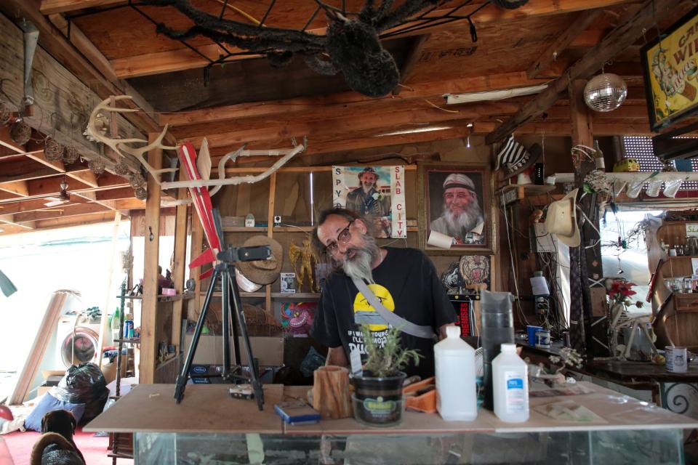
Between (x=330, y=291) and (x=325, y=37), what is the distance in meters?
1.34

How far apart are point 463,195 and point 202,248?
321cm

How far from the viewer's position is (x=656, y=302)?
6.35 metres

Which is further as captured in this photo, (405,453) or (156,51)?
(156,51)

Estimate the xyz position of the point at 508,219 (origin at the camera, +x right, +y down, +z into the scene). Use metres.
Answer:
(2.02, -0.17, 5.91)

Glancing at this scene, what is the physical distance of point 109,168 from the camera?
367cm

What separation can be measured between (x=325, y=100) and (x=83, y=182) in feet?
10.3

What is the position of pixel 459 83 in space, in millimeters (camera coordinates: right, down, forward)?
(1043, -1415, 4414)

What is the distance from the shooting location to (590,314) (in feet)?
12.2

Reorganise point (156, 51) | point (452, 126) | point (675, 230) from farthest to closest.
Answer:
point (675, 230)
point (452, 126)
point (156, 51)

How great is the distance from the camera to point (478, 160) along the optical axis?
5910 millimetres

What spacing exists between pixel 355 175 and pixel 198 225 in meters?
1.93

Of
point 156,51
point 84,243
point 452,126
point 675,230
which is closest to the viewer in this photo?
point 156,51

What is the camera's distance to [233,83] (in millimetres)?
3791

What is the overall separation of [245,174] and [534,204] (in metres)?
3.62

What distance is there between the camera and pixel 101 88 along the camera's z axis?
133 inches

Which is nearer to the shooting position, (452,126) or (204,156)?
(204,156)

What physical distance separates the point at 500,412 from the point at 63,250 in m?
9.50

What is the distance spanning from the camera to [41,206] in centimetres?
648

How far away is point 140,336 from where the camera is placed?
4.09m

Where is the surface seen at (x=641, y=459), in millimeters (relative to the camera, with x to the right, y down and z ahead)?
(957, 743, 1523)

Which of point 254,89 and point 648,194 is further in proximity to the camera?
point 648,194

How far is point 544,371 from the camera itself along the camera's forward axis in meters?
2.48
